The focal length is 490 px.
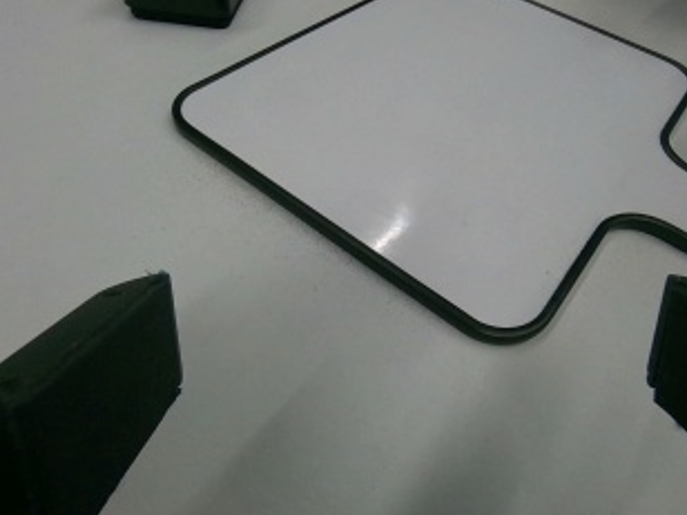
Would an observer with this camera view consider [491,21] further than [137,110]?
Yes

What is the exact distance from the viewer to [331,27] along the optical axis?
24.1 cm

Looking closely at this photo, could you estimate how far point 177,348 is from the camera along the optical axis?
89 mm

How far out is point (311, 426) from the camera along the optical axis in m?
0.126

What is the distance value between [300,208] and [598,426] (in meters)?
0.112

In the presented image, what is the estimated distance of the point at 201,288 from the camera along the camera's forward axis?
0.149 meters

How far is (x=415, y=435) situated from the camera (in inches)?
4.92

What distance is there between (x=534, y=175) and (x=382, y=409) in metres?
0.110

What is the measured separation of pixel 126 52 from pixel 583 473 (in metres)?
0.239

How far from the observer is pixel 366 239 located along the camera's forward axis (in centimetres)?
16.0

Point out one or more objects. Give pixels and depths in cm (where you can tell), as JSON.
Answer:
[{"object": "black block", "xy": [181, 3]}, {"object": "black-rimmed paddle-shaped whiteboard", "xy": [433, 134], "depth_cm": 19.4}, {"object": "white tabletop", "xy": [32, 159], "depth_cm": 17.8}]

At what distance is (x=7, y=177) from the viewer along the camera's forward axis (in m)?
0.173

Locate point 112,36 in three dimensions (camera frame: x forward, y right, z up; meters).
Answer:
(0.229, -0.106, 0.102)

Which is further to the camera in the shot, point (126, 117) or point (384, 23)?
point (384, 23)

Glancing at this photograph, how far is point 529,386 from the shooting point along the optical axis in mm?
134

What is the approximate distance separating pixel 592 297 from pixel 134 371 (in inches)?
5.39

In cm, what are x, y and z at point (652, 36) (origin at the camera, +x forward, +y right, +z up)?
(26.5, 17.7, 12.6)

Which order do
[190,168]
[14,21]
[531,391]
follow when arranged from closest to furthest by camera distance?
[531,391] → [190,168] → [14,21]
